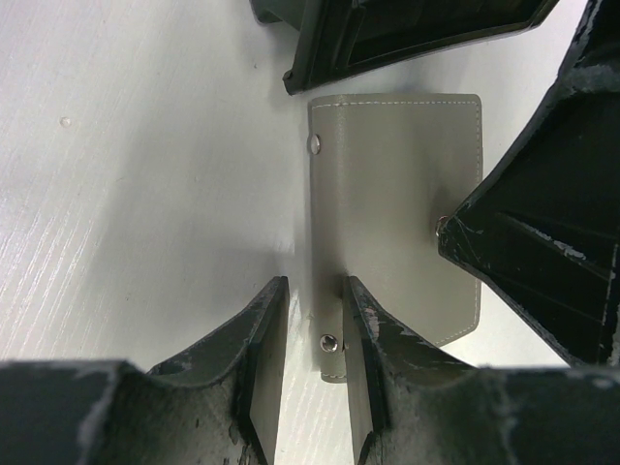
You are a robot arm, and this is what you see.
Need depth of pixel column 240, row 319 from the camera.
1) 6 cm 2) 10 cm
2
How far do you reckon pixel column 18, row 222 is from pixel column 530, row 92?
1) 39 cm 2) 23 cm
2
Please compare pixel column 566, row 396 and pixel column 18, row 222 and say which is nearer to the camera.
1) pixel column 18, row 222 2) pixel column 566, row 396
2
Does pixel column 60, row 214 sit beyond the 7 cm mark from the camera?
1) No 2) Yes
2
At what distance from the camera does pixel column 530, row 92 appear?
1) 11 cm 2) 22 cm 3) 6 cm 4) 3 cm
2
